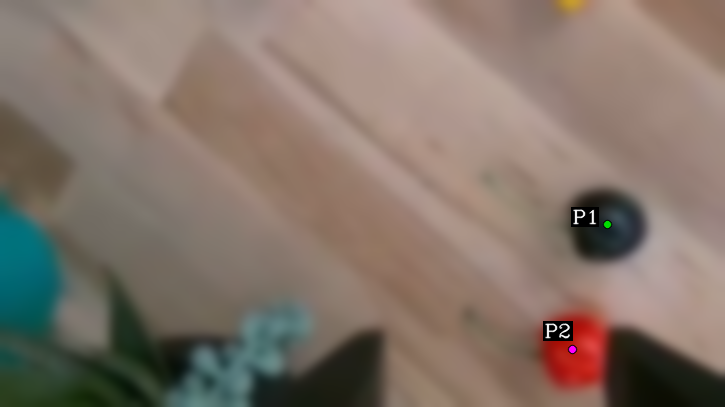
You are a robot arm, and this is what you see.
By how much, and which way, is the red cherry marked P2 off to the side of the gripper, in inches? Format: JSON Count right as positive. {"right_in": 1.4}
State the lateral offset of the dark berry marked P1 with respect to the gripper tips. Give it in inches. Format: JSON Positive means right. {"right_in": 1.7}
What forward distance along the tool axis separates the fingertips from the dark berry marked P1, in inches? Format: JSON {"result_in": 4.3}
